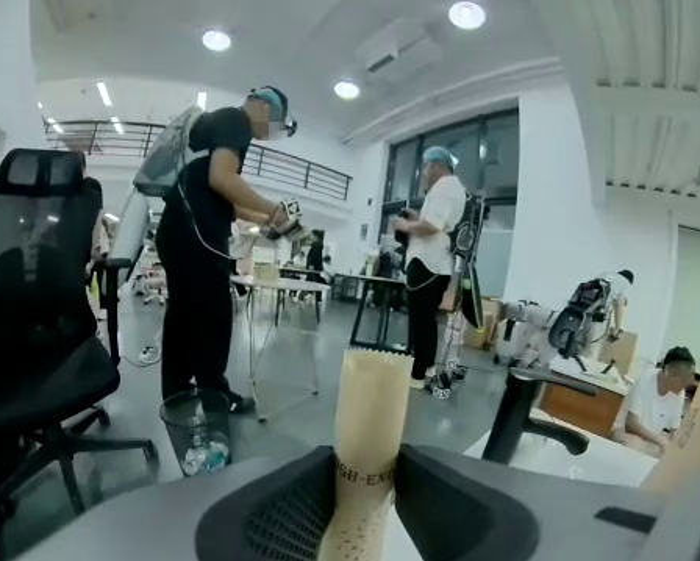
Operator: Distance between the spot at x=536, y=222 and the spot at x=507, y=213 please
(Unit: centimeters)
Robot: About 79.0 cm apart.
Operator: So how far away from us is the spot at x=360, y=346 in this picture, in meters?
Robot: Roughly 2.377 m from the viewpoint.
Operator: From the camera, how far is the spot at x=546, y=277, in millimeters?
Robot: I'd say 2783 mm.
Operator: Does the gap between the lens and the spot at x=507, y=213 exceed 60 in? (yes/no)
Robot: yes
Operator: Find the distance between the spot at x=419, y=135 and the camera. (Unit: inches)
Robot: Somewhere near 211.8 in.
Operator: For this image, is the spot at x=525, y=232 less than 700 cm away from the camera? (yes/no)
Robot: yes
